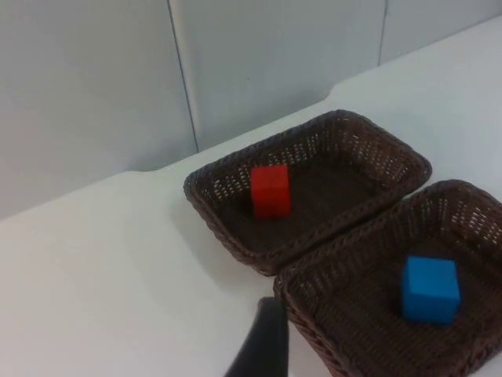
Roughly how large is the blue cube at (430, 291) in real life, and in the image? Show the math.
Physical size: about 6.8 cm
Endpoints: (427, 322), (434, 259)
Apparent size = sqrt((434 - 427)^2 + (322 - 259)^2) = 63 px
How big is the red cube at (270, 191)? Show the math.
Physical size: about 6.8 cm
Endpoints: (268, 166), (272, 217)
Apparent size = sqrt((272 - 268)^2 + (217 - 166)^2) = 51 px
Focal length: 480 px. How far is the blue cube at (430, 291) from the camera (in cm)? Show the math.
Distance from the camera = focal length * physical size / apparent size = 480 * 6.8 / 63 = 51.8 cm
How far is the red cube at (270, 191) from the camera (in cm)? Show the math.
Distance from the camera = focal length * physical size / apparent size = 480 * 6.8 / 51 = 64.0 cm
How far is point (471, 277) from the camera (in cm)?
56.2
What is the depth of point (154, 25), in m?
0.656
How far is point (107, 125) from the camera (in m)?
0.705
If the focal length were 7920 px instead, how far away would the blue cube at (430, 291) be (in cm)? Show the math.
Distance from the camera = focal length * physical size / apparent size = 7920 * 6.8 / 63 = 854.9 cm
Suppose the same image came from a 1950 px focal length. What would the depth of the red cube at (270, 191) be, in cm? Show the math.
Distance from the camera = focal length * physical size / apparent size = 1950 * 6.8 / 51 = 260.0 cm
